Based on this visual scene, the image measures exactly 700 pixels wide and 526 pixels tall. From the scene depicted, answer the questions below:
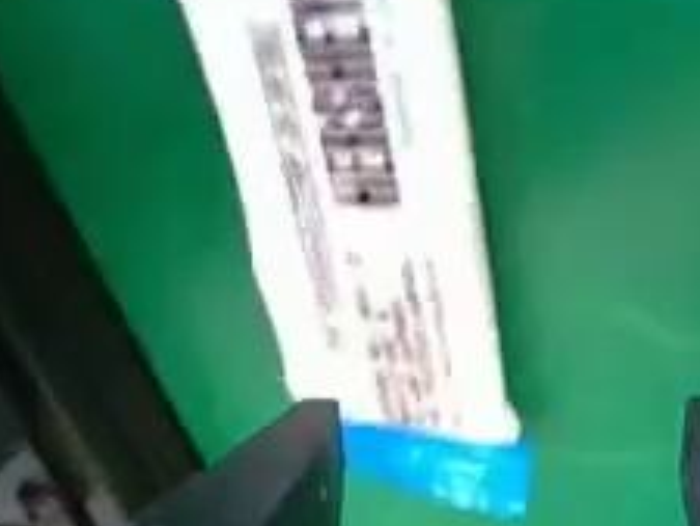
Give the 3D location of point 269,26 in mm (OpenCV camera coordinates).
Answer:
(-9, -27, 115)

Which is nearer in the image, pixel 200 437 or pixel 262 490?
pixel 262 490

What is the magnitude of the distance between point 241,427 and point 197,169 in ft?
0.156

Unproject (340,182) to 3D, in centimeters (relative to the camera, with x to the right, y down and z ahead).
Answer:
(-0.1, -1.0, 12.3)

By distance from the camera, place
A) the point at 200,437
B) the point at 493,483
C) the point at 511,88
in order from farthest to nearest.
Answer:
the point at 200,437
the point at 493,483
the point at 511,88

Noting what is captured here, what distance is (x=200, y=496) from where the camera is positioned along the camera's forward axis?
81 mm

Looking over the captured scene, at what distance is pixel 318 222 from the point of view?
127mm

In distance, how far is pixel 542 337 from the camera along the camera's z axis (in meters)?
0.132

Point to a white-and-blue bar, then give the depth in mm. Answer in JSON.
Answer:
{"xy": [340, 113], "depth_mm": 117}

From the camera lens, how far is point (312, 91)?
118 mm

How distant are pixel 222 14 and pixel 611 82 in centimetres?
4.5

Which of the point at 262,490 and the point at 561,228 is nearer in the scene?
the point at 262,490

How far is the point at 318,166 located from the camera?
123mm

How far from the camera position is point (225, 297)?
152 mm

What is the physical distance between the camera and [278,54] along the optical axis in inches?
4.60

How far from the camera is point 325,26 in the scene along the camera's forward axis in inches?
4.43

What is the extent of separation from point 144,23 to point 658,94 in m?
0.066

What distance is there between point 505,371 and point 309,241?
0.033 meters
